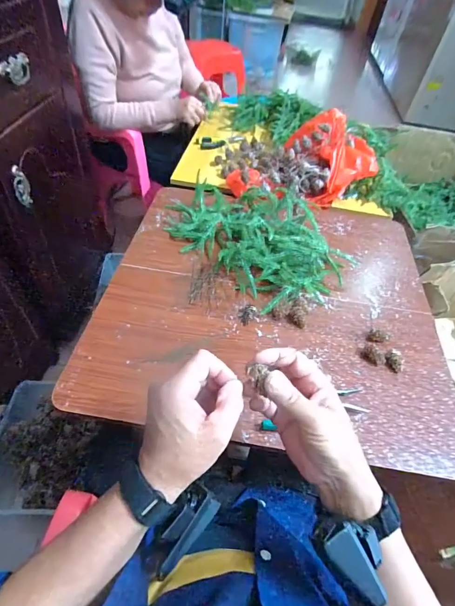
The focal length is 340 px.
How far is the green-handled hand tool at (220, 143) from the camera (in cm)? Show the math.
Opposite edges: (195, 142), (243, 140)
Real size across the line of sight ≈ 14.4 cm
Size in the image = √((243 - 195)² + (142 - 140)²) = 48 px
Depth = focal length × real size / size in the image = 340 × 14.4 / 48 = 102.0 cm
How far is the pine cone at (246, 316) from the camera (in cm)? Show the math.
Opposite edges: (239, 319), (256, 308)
Real size across the line of sight ≈ 3.6 cm
Size in the image = √((256 - 239)² + (319 - 308)²) = 20 px
Depth = focal length × real size / size in the image = 340 × 3.6 / 20 = 61.2 cm
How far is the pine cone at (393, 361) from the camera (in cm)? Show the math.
Opposite edges: (393, 348), (394, 373)
Real size across the line of sight ≈ 3.8 cm
Size in the image = √((394 - 393)² + (373 - 348)²) = 25 px
Depth = focal length × real size / size in the image = 340 × 3.8 / 25 = 51.7 cm
